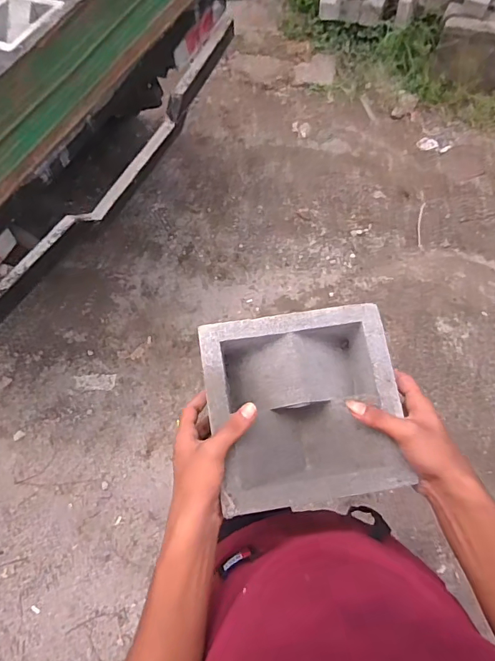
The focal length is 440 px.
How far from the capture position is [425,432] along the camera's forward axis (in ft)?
1.36

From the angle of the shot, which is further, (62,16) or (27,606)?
(27,606)

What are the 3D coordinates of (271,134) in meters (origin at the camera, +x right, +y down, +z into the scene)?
(0.116, -0.932, 2.167)

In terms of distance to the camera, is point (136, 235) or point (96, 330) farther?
point (136, 235)

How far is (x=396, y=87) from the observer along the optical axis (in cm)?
220.0

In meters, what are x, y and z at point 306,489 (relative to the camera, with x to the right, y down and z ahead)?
(0.060, 0.161, 0.431)

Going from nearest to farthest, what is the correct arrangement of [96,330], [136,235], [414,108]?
[96,330] < [136,235] < [414,108]

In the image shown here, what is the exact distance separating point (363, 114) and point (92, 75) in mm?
1448

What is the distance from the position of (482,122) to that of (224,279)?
1433 mm

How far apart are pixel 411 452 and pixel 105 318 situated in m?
1.58

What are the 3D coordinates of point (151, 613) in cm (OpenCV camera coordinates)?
(-8.6, 25.4, 37.9)

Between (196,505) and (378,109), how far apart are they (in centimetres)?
229.4

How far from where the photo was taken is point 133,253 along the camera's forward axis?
6.354 feet

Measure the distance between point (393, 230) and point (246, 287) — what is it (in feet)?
2.29

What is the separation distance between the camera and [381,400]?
0.46 m

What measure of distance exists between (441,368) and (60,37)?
154.5 centimetres

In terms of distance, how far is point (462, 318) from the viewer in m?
1.74

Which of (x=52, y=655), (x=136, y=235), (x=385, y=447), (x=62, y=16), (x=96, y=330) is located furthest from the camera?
(x=136, y=235)

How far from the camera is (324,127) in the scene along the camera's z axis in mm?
2189

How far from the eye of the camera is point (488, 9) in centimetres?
206.6

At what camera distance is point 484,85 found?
6.699ft

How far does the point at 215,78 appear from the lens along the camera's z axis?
7.747 ft

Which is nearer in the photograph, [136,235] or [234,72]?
[136,235]
